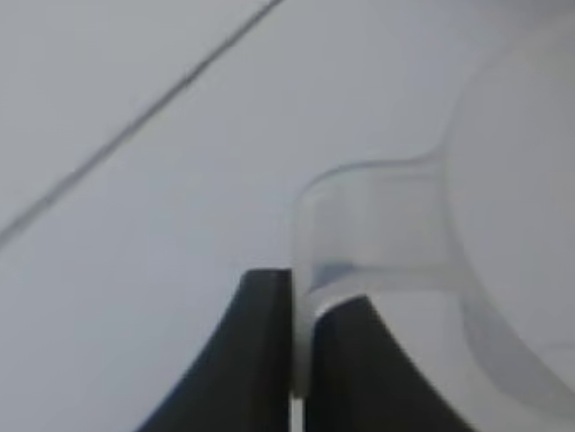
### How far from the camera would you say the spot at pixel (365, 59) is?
Approximately 0.52m.

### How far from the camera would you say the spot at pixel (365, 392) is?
Approximately 0.09m.

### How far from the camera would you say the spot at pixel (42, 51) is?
Approximately 0.51m.

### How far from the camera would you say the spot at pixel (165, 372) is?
Approximately 0.49m.

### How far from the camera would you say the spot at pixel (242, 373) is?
Approximately 0.09m.

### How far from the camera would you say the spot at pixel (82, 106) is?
Approximately 0.51m.

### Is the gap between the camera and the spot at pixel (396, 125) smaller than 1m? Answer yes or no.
Yes

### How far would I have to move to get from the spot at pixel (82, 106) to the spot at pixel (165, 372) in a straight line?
Somewhere around 0.15m.

